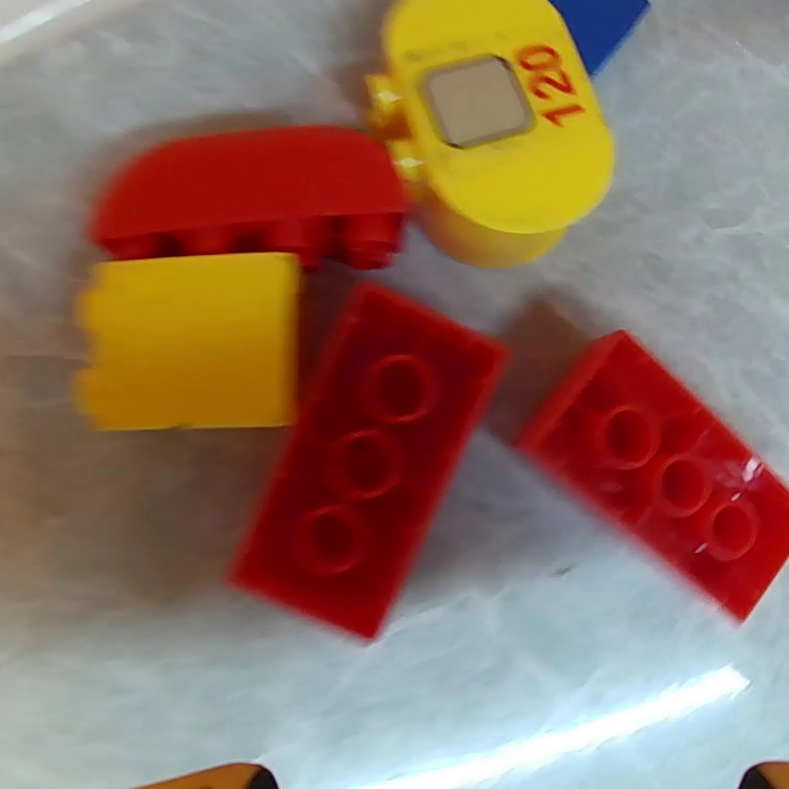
[request] False or true: from the camera, it is false that the red oblong plastic brick at 310,191 is right of the blue brick at 599,8?
[reply] True
[request] For the red lego at 622,430 to be deleted by the crop, which half of the frame should be trimmed off, right or left?
[reply] Right
[request] Suppose the picture is spun 180°: on which side of the red oblong plastic brick at 310,191 does the red lego at 622,430 land, right or left?
[reply] Left
[request] Counting pixel columns from the left edge, does the blue brick at 599,8 come after the middle column?
[reply] Yes
